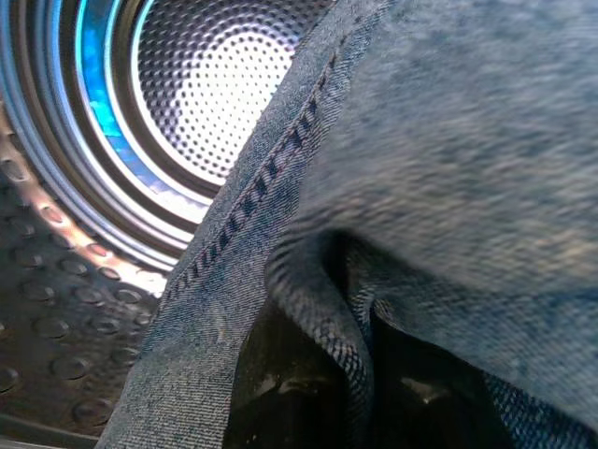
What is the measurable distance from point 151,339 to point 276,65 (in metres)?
0.488

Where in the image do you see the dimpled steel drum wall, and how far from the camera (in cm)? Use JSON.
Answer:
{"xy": [214, 75], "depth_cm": 52.8}

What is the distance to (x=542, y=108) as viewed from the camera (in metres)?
0.060

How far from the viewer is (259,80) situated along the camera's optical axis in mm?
539

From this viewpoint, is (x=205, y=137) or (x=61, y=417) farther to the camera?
(x=205, y=137)

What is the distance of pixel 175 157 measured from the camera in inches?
21.62

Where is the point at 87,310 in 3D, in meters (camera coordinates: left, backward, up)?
(0.224, -0.401, -0.093)

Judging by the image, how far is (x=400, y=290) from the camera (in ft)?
0.203

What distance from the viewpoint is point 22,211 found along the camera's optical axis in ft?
1.351

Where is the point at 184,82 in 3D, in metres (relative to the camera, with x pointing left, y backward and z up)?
(0.159, -0.525, 0.192)

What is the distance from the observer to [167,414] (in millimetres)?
96

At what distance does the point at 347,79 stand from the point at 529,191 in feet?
0.151

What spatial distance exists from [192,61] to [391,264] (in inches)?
21.06

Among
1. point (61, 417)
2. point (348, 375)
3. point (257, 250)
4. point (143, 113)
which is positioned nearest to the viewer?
point (348, 375)

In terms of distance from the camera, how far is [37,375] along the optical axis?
331 mm

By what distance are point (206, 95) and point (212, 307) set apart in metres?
0.484

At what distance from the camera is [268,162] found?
101 mm

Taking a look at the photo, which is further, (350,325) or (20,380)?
(20,380)
